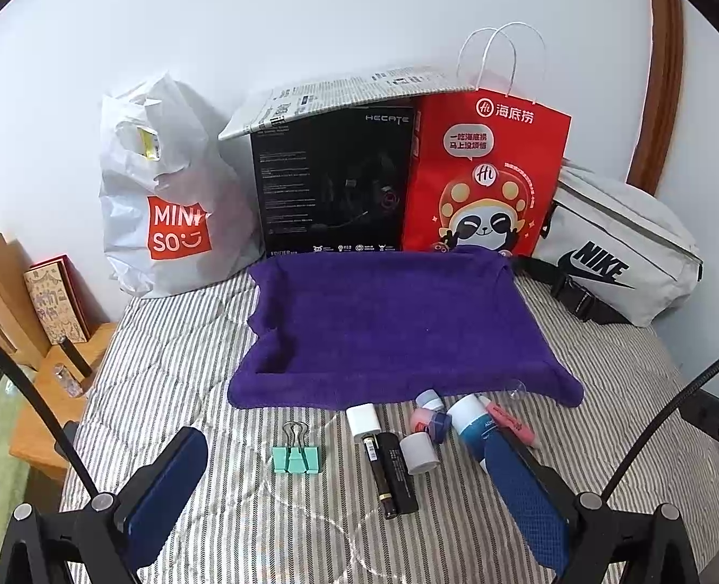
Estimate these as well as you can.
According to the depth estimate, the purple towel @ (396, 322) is 407 mm from the camera.
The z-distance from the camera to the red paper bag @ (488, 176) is 425 mm.
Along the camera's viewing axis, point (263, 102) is 378 mm out.
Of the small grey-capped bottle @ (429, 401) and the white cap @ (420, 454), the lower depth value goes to the white cap.
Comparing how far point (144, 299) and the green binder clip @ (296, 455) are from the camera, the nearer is the green binder clip @ (296, 455).
